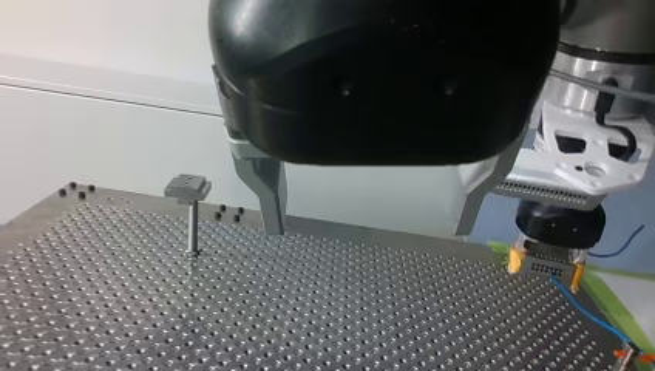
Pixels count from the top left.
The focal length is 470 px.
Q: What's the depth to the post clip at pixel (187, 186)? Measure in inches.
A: 21.3 in
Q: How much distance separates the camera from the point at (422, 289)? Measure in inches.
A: 24.7 in
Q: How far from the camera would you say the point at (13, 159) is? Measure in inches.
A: 49.0 in
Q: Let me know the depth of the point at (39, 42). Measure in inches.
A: 53.4 in
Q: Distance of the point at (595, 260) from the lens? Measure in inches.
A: 31.7 in
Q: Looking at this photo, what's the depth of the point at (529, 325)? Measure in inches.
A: 23.1 in
